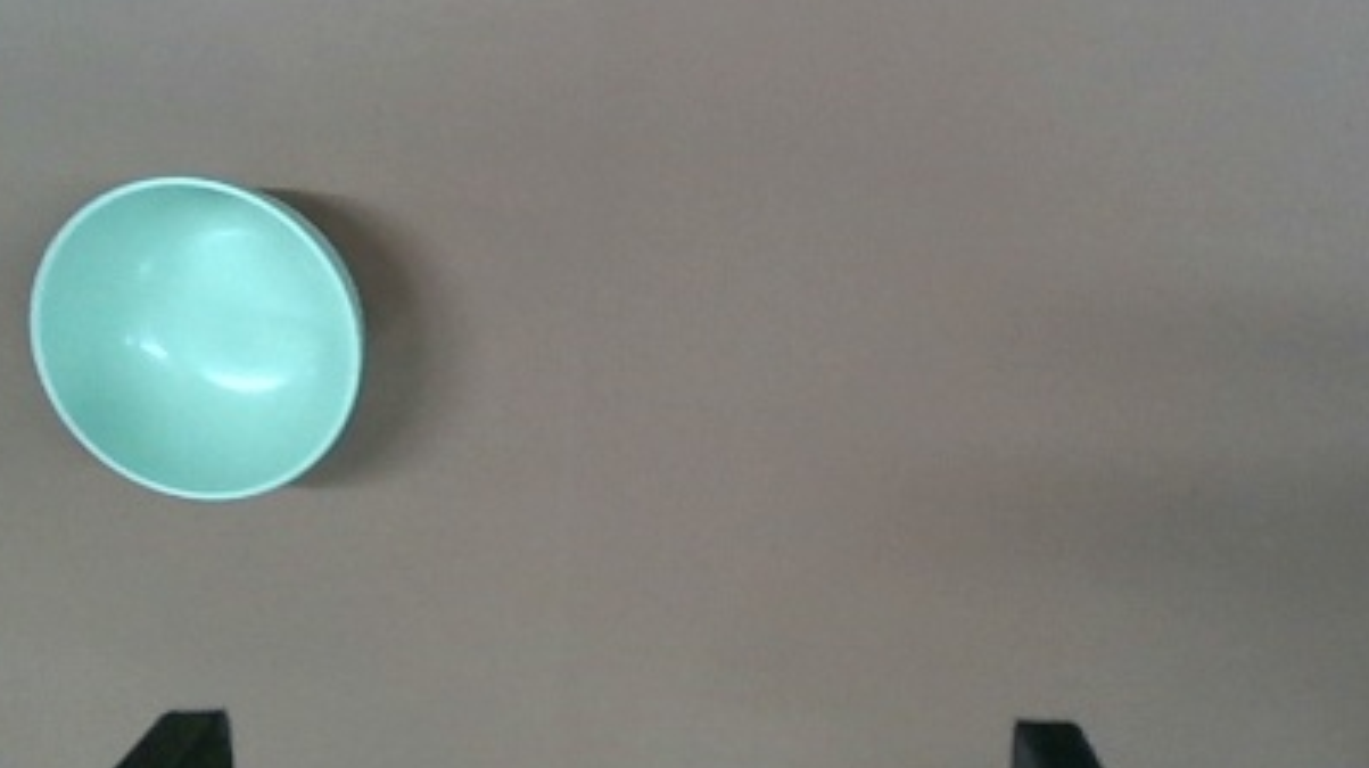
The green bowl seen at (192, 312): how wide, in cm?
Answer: 13.3 centimeters
